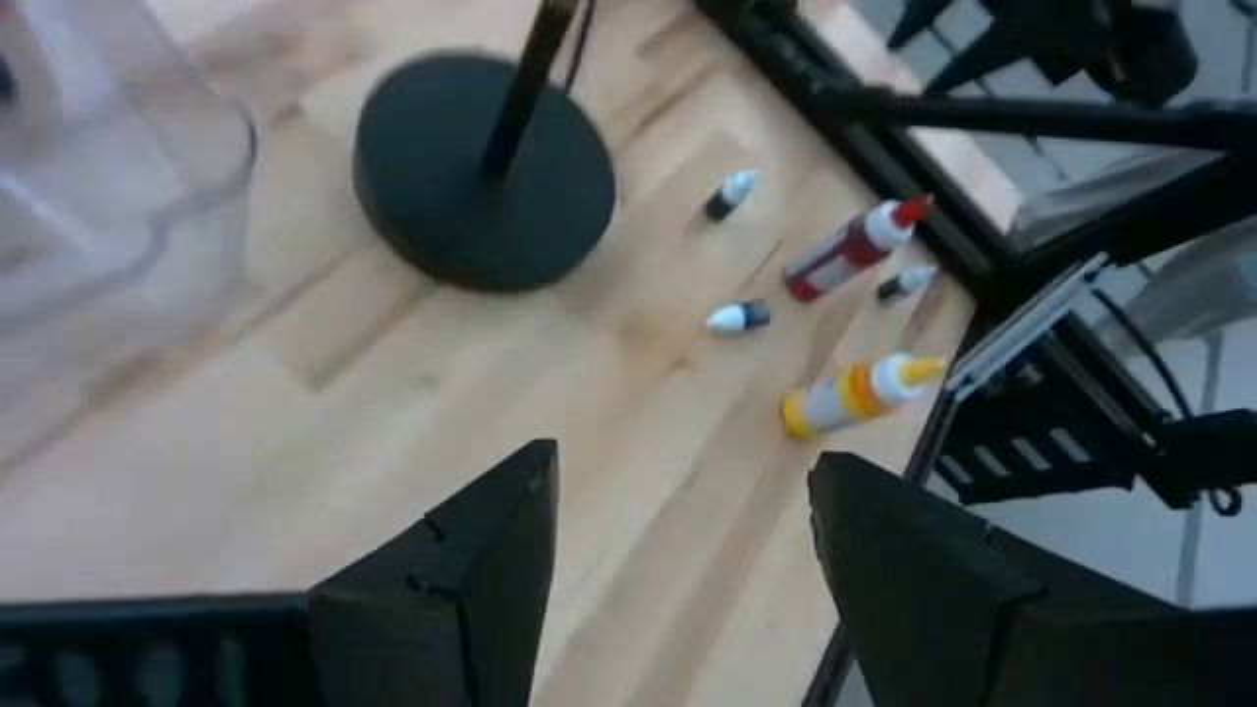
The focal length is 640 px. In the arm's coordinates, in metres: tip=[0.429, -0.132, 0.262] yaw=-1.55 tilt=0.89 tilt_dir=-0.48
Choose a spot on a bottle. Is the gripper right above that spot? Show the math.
Bottle: at (874, 232)
Going straight down, the gripper lands at: (401, 571)
Offset right in the picture ≈ 0.240 m
Offset up in the picture ≈ 0.207 m
Picture right, in the arm's axes = (cos(yaw), sin(yaw)) = (cos(-1.55), sin(-1.55)) = (0.021, -1.000)
Picture up, in the arm's axes = (-sin(yaw), cos(yaw)) = (1.000, 0.021)
Move = offset right × picture right + offset up × picture up = 0.240 × (0.021, -1.000) + 0.207 × (1.000, 0.021) = (0.212, -0.236) m
New position = tip + move = (0.429, -0.132) + (0.212, -0.236) = (0.641, -0.368) m
Distance to move = √(0.212² + (-0.236)²) = 0.317 m
Lined up (within 0.02 m)? 0.317 ≥ 0.02, so no
